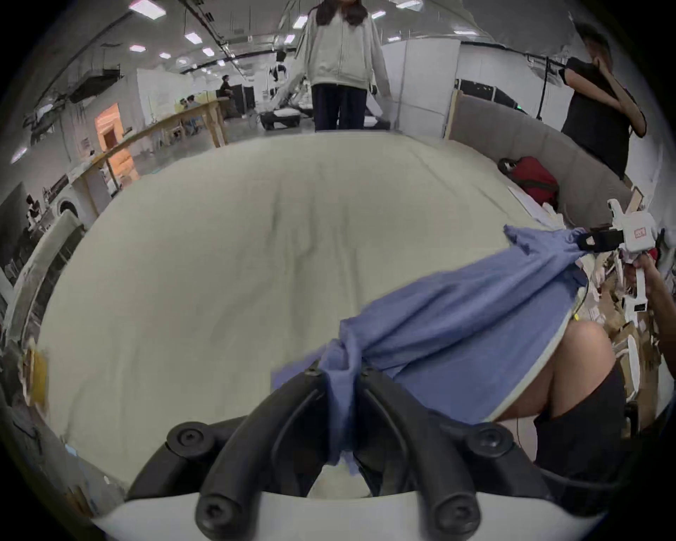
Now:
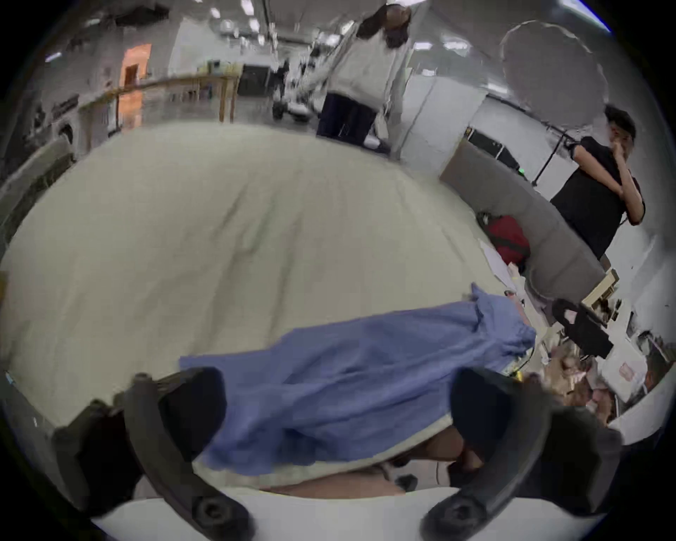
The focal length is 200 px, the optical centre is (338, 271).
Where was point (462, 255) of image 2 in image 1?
[500, 205]
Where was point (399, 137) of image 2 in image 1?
[393, 110]
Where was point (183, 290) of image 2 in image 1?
[253, 307]
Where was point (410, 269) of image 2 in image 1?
[461, 229]
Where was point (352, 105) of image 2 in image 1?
[340, 91]
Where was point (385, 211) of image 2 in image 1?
[416, 181]
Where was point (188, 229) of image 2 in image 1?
[236, 247]
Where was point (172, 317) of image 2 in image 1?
[250, 338]
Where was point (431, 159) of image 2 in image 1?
[431, 122]
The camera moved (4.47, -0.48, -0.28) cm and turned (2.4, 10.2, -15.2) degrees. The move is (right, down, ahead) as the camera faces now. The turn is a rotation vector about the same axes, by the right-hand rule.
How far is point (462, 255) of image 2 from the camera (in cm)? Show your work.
In image 1: (500, 205)
Lens distortion: too large to triangulate
Estimated depth ≈ 52.7 cm
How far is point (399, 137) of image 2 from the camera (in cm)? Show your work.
In image 1: (393, 110)
Lens distortion: too large to triangulate
Estimated depth ≈ 290.4 cm
